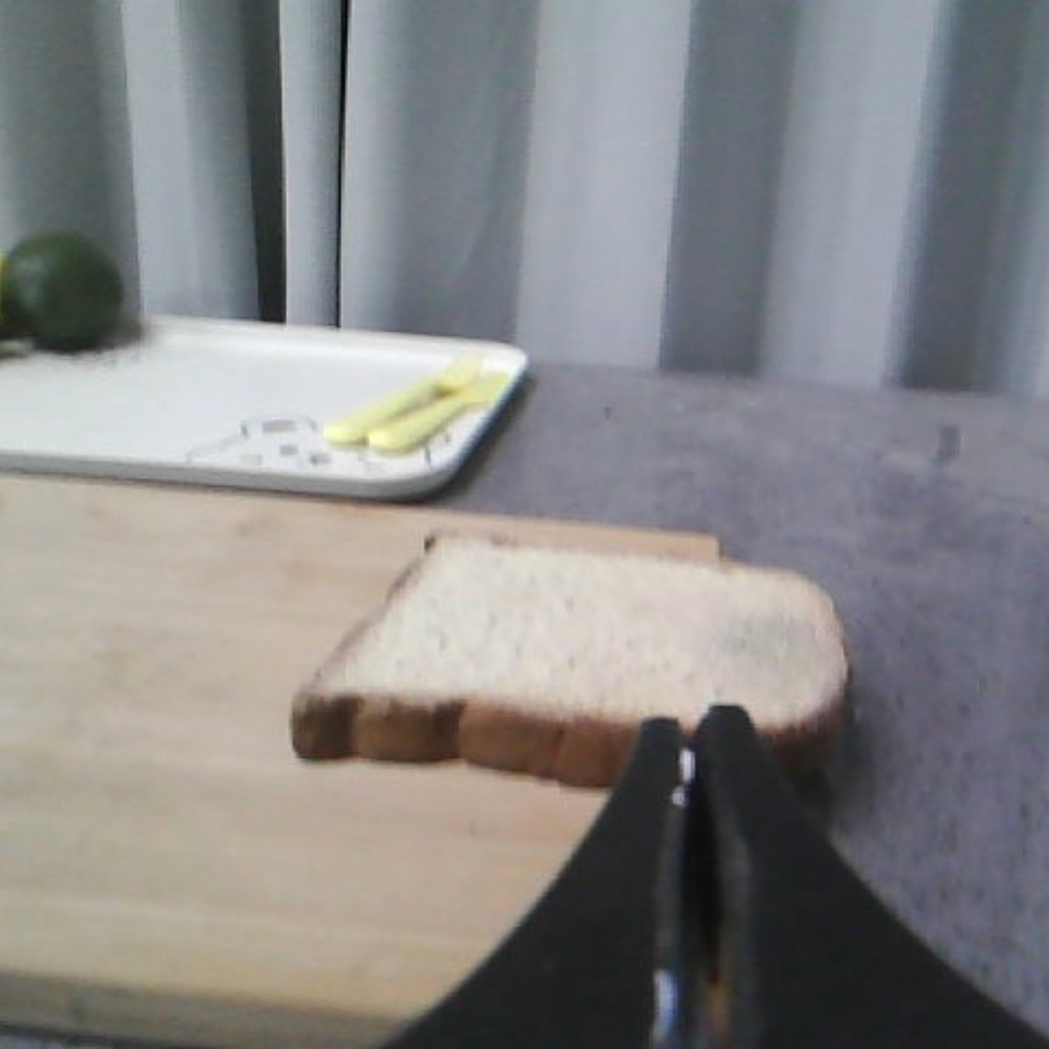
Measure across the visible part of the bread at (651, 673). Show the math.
Actual size ≈ 13.5 cm
Edge pixels: (342, 644), (843, 691)
Apparent size = √((843 − 342)² + (691 − 644)²) = 503 px
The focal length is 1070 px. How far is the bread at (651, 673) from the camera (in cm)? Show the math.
Distance = focal length × actual size / apparent size = 1070 × 13.5 / 503 = 28.7 cm
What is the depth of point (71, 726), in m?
0.275
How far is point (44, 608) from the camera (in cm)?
33.1
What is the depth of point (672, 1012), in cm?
6.4
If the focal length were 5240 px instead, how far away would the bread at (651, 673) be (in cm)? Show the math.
Distance = focal length × actual size / apparent size = 5240 × 13.5 / 503 = 140.6 cm
